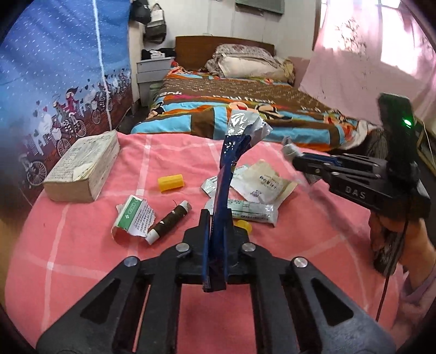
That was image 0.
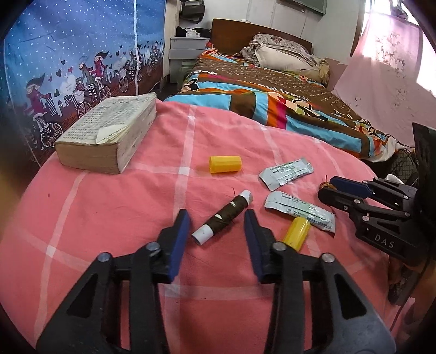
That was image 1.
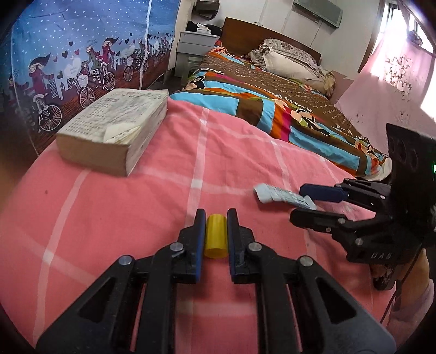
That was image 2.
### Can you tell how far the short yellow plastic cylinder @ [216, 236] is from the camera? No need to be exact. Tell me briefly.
Estimated at 10 cm.

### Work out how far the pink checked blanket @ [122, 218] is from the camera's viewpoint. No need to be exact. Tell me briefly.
10 cm or so.

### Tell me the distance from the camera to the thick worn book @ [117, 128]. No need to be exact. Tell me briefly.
Maybe 12 cm.

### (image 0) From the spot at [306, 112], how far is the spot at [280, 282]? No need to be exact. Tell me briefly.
Looks like 104 cm.

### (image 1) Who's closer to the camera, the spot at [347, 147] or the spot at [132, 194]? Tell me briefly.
The spot at [132, 194], it seems.

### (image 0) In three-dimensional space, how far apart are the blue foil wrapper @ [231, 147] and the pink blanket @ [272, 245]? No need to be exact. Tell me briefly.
~10 cm

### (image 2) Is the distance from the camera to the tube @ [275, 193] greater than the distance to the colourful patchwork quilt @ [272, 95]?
no

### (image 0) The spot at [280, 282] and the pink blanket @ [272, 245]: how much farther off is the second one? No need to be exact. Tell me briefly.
My estimate is 9 cm.

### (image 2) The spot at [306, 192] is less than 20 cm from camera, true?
yes

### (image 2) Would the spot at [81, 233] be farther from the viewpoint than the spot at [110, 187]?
no

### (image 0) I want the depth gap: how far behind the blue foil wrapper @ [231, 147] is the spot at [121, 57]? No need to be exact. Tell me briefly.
The spot at [121, 57] sits 84 cm further back.

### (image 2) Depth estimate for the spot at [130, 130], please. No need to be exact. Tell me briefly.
It's 12 cm away.

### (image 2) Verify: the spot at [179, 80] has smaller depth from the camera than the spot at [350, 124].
no

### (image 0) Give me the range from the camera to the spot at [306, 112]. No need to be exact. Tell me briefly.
85 cm or so.

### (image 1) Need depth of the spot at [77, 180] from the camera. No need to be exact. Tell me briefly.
About 12 cm.

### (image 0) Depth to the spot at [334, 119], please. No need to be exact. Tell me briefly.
Estimated at 80 cm.

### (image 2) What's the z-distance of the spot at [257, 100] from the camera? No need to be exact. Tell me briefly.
Its depth is about 45 cm.

